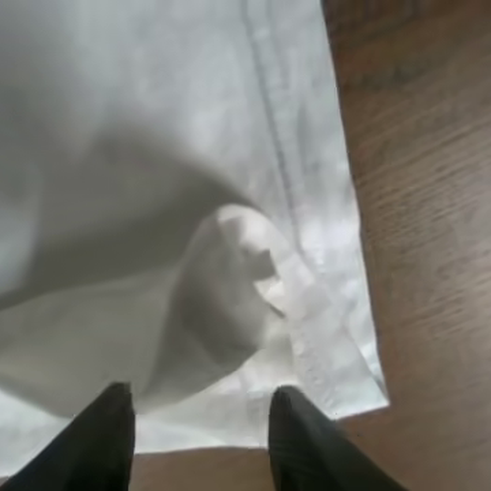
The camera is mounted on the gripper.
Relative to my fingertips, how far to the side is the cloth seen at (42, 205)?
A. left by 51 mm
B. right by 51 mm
A
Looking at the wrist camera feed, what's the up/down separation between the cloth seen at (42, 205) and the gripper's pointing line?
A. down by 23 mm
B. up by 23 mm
B
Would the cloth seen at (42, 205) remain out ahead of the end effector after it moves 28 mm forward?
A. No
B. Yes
B
